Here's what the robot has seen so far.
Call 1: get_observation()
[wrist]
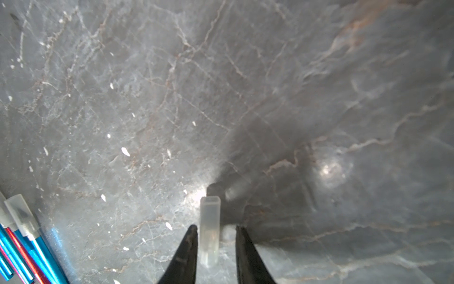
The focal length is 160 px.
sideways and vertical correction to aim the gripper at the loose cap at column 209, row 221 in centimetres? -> The offset is 0.6 cm to the left and 0.3 cm up.
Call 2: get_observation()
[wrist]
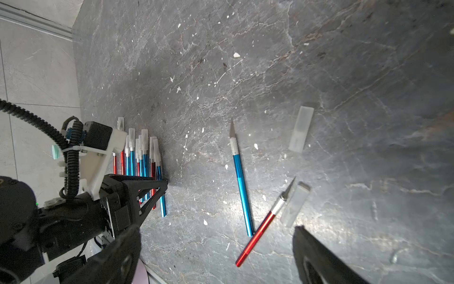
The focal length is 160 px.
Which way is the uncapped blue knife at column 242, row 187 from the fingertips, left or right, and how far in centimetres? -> Estimate: 2.8 cm to the right.
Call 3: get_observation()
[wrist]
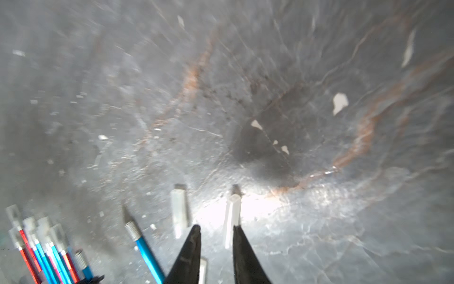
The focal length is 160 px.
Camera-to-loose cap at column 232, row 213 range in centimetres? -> I'd say 13.4 cm.
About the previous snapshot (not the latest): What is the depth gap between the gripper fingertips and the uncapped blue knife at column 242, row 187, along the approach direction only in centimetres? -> Approximately 9.1 cm.
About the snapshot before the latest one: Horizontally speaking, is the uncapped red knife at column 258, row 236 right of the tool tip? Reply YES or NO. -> YES.
